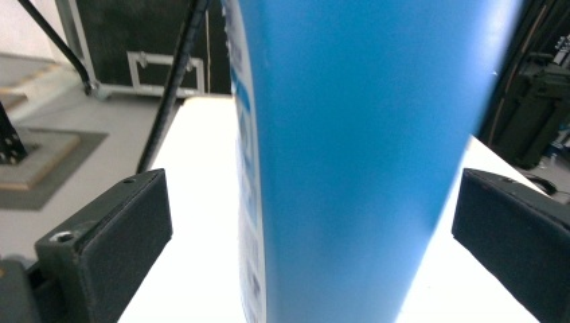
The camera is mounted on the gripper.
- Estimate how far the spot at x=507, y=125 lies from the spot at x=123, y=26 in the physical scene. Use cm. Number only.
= 232
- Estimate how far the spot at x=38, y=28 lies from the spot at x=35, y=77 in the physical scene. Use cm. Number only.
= 48
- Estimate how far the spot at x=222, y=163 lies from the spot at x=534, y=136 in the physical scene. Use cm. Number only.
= 200
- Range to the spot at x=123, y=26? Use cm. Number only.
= 174
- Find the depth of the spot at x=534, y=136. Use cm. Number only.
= 168
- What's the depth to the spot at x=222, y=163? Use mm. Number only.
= 398
